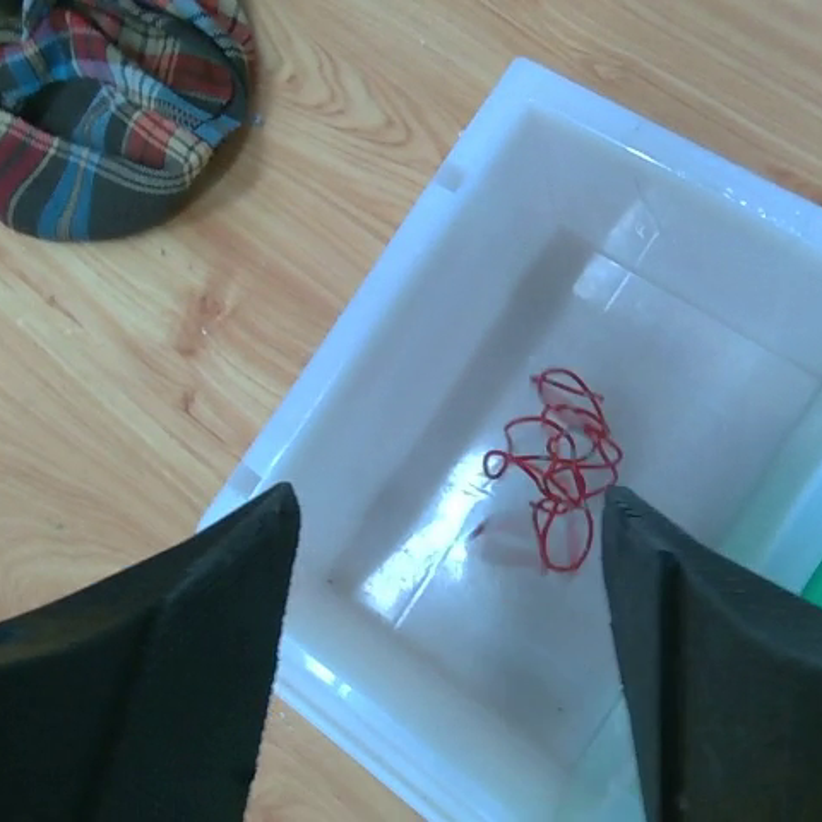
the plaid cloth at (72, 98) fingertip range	24.3 cm
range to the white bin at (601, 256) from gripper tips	12.8 cm
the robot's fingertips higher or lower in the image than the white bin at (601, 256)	lower
